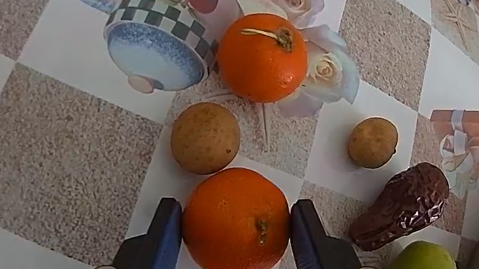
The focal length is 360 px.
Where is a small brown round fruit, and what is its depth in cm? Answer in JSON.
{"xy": [204, 133], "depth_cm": 12.2}
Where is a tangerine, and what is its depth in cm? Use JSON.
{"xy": [236, 217], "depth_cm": 10.8}
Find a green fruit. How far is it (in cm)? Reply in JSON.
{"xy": [424, 264], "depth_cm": 13.9}
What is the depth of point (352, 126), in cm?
17.1
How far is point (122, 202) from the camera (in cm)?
12.6
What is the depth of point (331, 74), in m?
0.173
